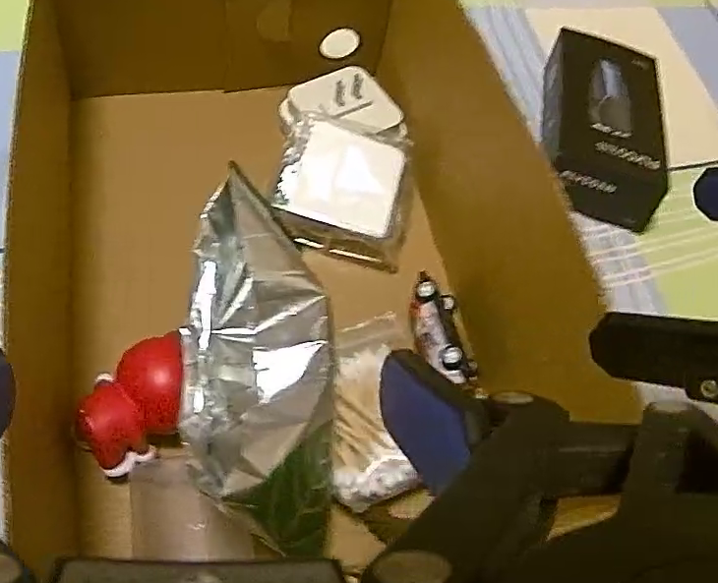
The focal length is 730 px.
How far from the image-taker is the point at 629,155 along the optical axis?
16.86 inches

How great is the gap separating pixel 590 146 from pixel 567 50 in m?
0.086

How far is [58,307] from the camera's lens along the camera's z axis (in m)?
0.318

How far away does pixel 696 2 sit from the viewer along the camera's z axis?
61.1 cm

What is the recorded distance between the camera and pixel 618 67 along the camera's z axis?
469 mm

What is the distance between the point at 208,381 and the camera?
0.953 feet

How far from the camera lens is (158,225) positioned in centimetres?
39.7

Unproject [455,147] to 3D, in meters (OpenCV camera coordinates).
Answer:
(0.052, -0.073, 0.377)

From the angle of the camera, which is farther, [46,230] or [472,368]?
[472,368]

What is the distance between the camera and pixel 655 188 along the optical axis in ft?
1.390

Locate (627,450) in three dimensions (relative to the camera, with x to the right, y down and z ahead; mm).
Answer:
(37, 22, 95)

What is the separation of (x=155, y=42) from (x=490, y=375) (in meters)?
0.271

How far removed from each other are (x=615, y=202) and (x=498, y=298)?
0.461ft

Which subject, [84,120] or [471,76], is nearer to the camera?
[471,76]

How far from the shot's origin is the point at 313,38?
434 millimetres

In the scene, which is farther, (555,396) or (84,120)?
(84,120)

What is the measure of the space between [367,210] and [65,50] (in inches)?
8.08

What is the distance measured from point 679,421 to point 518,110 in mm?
235

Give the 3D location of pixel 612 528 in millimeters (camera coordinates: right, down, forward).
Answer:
(27, 25, 71)

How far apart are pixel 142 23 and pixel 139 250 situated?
135 millimetres

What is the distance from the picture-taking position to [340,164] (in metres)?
0.396

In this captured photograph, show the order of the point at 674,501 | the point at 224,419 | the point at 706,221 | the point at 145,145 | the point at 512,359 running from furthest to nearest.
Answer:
the point at 706,221 → the point at 145,145 → the point at 512,359 → the point at 224,419 → the point at 674,501

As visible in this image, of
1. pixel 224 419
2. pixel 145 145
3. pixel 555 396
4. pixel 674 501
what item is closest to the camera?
pixel 674 501
